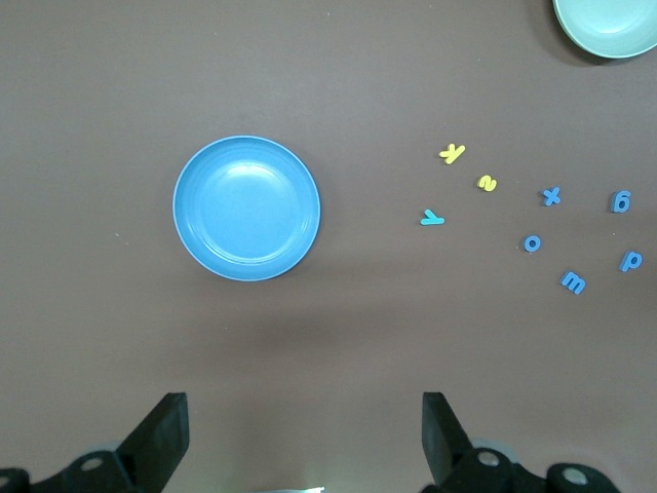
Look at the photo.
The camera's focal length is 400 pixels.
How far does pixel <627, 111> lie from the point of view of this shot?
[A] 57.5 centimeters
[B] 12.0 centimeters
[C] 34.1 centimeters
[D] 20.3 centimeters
[A]
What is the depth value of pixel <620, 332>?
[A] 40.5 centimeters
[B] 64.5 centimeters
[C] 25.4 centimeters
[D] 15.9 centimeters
[B]
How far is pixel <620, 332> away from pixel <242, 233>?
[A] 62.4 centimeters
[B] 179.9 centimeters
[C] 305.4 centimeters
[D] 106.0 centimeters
[A]
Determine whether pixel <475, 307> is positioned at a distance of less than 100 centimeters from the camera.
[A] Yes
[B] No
[A]
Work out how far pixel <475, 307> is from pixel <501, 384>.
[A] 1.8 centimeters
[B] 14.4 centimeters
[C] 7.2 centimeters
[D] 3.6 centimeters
[B]
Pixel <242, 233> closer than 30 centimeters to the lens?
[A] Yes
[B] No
[B]
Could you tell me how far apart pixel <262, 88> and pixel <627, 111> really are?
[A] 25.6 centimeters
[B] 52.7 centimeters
[B]
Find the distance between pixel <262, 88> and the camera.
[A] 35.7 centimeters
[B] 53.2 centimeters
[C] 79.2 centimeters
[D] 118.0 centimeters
[B]
